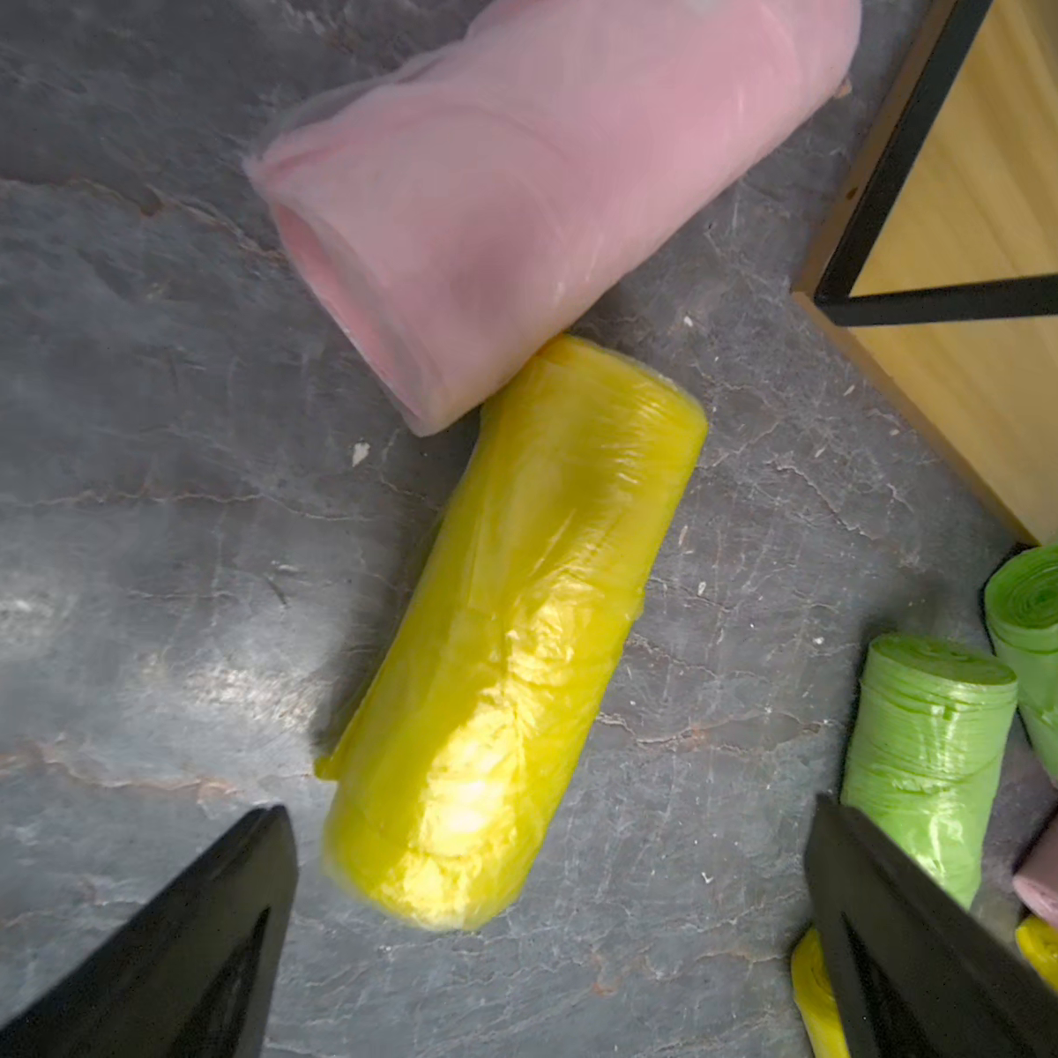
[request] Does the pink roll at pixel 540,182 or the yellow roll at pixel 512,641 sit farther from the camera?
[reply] It's the yellow roll.
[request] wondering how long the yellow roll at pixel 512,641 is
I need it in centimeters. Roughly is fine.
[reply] I'd put the yellow roll at pixel 512,641 at 13 centimeters.
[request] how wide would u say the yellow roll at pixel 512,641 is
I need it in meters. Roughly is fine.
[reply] Something like 0.05 meters.
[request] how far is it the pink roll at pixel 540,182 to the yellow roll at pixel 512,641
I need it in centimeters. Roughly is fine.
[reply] The distance is about 9 centimeters.
